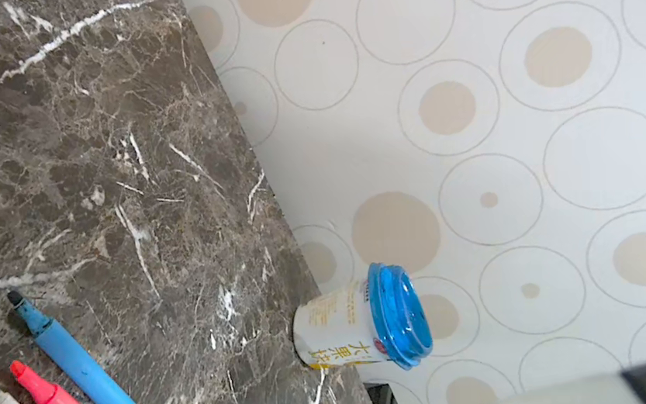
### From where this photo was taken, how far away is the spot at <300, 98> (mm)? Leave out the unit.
686

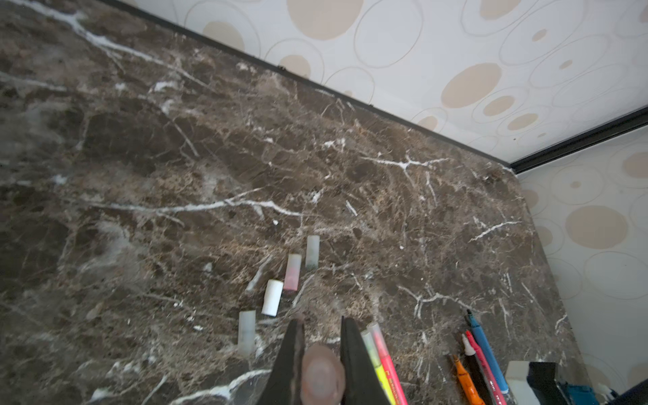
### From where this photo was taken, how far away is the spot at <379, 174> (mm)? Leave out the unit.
388

